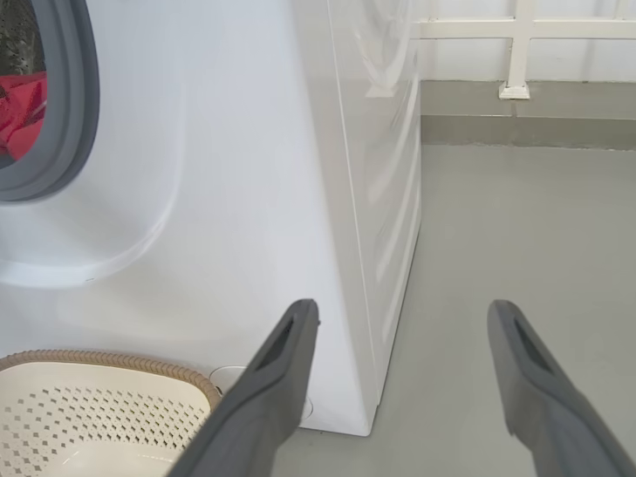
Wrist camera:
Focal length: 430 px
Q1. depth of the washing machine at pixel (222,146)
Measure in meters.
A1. Along the camera's viewing axis, the washing machine at pixel (222,146) is 0.271 meters out.

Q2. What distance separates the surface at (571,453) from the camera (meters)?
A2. The camera sees the surface at (571,453) at a depth of 0.060 meters.

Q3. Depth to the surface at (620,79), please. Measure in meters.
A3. By my estimate, the surface at (620,79) is 1.053 meters from the camera.

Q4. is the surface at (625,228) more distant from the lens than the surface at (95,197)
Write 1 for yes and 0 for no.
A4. 1

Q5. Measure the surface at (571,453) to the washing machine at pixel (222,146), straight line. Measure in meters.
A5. The actual distance between the surface at (571,453) and the washing machine at pixel (222,146) is close to 0.248 meters.

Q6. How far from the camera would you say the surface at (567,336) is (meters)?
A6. The surface at (567,336) lies at roughly 0.535 meters from the camera.

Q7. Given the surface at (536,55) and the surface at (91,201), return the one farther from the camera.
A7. Between the surface at (536,55) and the surface at (91,201), the greater distance from the camera belongs to the surface at (536,55).

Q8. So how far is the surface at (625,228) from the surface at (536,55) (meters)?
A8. Between the surface at (625,228) and the surface at (536,55), the distance is 0.604 meters.

